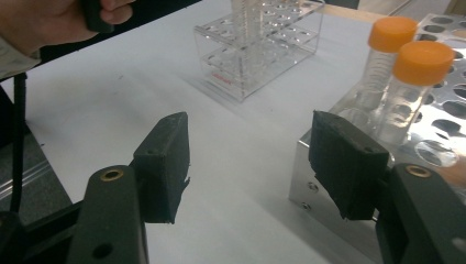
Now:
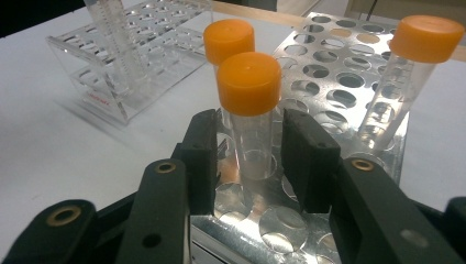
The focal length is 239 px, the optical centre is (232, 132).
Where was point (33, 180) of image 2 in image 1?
hidden
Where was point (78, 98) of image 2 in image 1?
[197, 78]
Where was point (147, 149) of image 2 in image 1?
[258, 124]
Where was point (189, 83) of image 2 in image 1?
[290, 73]
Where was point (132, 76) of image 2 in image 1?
[251, 62]
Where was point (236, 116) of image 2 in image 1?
[408, 85]
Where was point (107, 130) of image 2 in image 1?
[223, 105]
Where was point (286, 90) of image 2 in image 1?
hidden
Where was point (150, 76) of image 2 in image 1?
[263, 64]
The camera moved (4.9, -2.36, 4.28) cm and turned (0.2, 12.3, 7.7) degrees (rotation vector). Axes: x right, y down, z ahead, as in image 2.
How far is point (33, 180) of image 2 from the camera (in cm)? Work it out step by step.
Match in image 1: hidden, so can't triangulate
Depth by eye ≈ 19.9 cm
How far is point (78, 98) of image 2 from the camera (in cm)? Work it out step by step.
Match in image 1: (197, 78)
Lens distortion: small
With the camera's turn undone = (197, 78) rotated by (-0.2, -12.3, -7.7) degrees = (135, 85)
Shift in x = 135 − 78 = 57 px
Pixels from centre = 135 − 232 = -97 px
Depth = (focal length × move right − pixels from centre × move ahead) / shift = (239 × 4.9 − (-97) × 4.28) / 57 = (1171.1 − (-415.16)) / 57 = 1586.26 / 57 = 27.8 cm
